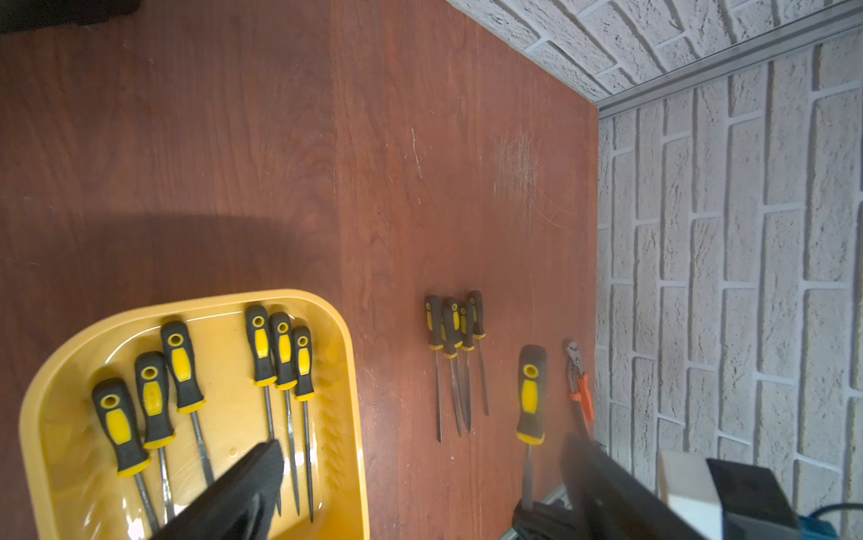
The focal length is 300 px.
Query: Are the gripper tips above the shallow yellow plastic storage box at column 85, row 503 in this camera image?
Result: yes
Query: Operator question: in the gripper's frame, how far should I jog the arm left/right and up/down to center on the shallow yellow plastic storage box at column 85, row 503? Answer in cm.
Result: 19.9 cm left, 10.2 cm down
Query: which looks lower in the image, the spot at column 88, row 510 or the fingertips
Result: the spot at column 88, row 510
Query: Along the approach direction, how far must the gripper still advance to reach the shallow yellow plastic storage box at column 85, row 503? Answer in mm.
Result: 38 mm
